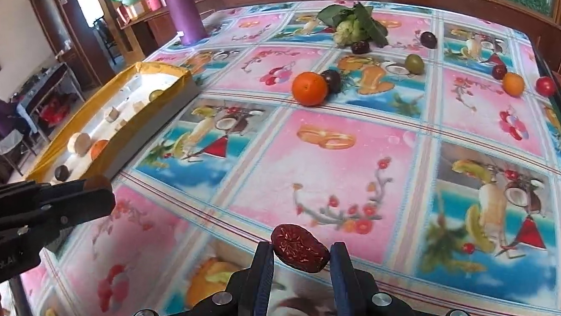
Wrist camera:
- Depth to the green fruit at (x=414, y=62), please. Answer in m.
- 0.266 m, roughly.
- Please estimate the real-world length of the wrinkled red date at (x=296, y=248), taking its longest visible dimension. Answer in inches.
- around 1.2 in
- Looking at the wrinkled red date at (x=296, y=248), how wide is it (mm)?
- Just about 19 mm.
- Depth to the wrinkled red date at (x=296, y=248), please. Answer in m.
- 0.119 m, roughly.
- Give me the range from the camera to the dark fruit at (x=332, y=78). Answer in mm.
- The dark fruit at (x=332, y=78) sits about 257 mm away.
